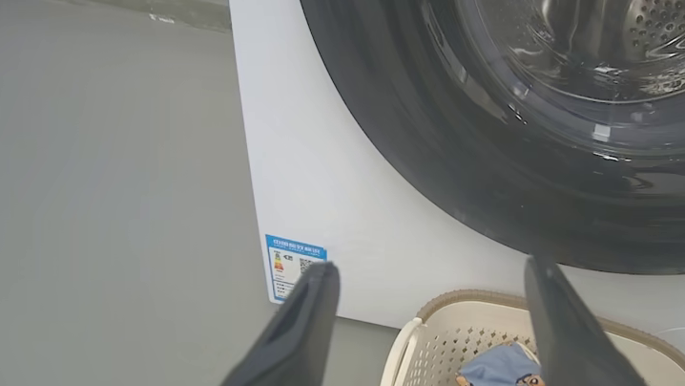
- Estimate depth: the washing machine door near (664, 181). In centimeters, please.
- It's about 31.9cm away.
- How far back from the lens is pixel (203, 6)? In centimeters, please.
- The camera is 110.2cm from pixel (203, 6).
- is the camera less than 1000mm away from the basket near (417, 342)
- yes
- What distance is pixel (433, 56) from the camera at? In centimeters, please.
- The camera is 32.8cm from pixel (433, 56).
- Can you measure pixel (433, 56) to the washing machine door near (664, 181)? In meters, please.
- Around 0.201m, point to point.
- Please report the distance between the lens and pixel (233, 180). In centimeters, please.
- Around 80.0cm.
